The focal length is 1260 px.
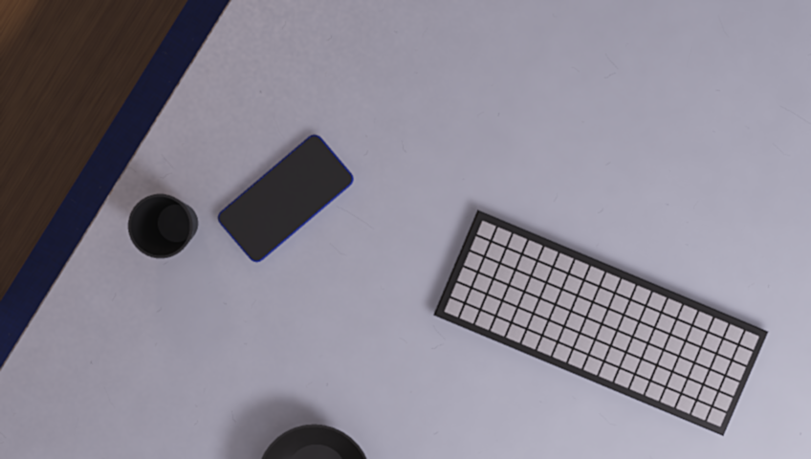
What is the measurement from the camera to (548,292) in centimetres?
142.8

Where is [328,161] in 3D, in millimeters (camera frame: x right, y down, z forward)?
(-87, -77, 1431)

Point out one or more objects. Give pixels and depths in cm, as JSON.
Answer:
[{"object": "phone", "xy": [285, 198], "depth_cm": 143.3}]

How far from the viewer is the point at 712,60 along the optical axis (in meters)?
1.435

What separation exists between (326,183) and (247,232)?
0.106m

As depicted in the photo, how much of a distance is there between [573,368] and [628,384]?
0.065 m

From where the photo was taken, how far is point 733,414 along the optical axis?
1450mm

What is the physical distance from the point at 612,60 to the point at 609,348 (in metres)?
0.327

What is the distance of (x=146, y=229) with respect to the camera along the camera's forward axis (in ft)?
4.584

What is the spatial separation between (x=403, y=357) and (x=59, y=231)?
41.85 inches

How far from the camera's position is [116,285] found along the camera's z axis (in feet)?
4.743

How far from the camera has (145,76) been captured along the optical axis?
2285 millimetres

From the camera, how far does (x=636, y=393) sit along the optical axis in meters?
1.436

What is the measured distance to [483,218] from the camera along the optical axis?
142.8 cm

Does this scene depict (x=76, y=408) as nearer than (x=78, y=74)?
Yes

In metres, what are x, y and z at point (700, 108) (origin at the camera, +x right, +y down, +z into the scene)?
(0.335, -0.138, 1.437)
